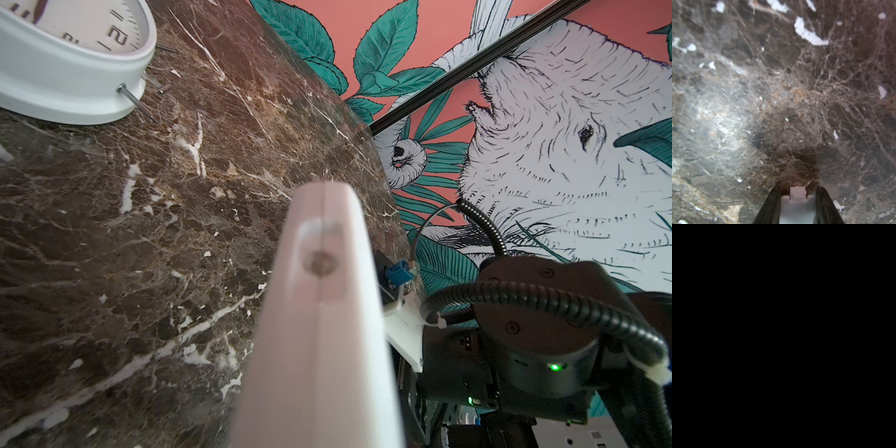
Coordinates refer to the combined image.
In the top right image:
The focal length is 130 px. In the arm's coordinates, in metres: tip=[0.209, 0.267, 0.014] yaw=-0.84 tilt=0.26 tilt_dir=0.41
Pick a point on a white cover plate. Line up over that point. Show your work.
White cover plate: at (797, 213)
Going straight down, the gripper lands at: (795, 195)
Gap right in the picture ≈ 0.001 m
Gap up in the picture ≈ -0.012 m
Picture right, in the arm's axes = (cos(yaw), sin(yaw)) = (cos(-0.84), sin(-0.84)) = (0.667, -0.745)
Picture up, in the arm's axes = (-sin(yaw), cos(yaw)) = (0.745, 0.667)
Move = gap right × picture right + gap up × picture up = 0.001 × (0.667, -0.745) + (-0.012) × (0.745, 0.667) = (-0.008, -0.009) m
Target = tip + move = (0.209, 0.267) + (-0.008, -0.009) = (0.201, 0.258) m
Distance to move = √((-0.008)² + (-0.009)²) = 0.012 m
Lined up to begin with (within 0.02 m)? 0.012 < 0.02, so yes
